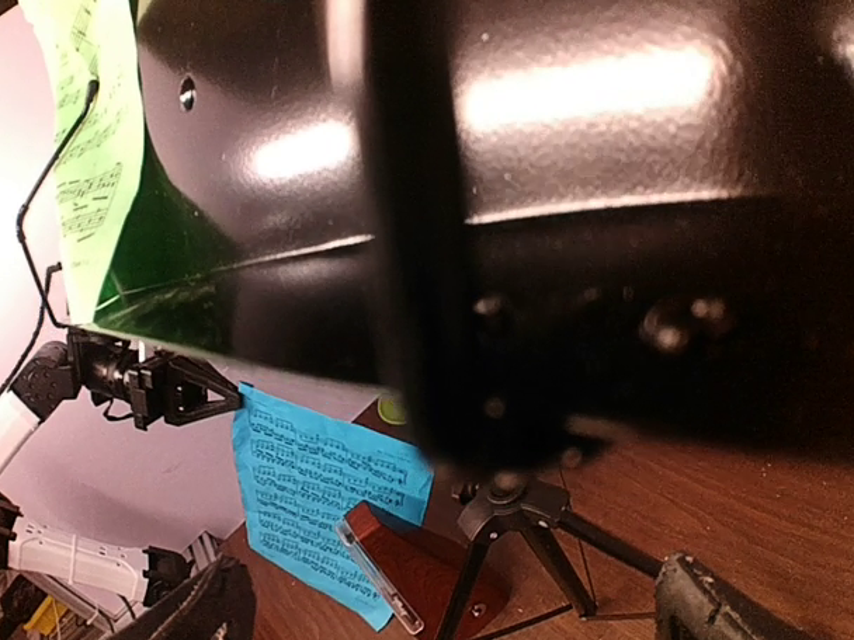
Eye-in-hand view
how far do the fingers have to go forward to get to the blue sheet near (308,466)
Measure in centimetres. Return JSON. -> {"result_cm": 29.1}
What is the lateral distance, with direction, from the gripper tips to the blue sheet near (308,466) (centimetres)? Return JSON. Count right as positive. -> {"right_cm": -13.7}
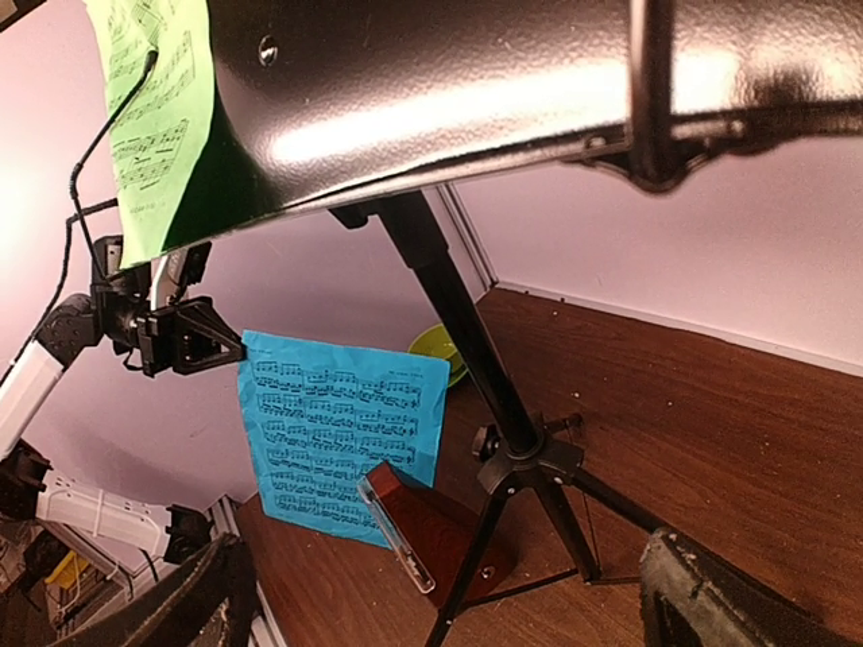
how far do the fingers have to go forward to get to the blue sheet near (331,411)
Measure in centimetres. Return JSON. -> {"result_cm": 29.8}
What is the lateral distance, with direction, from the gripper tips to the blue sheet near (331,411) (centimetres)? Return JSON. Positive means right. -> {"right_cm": -10.7}
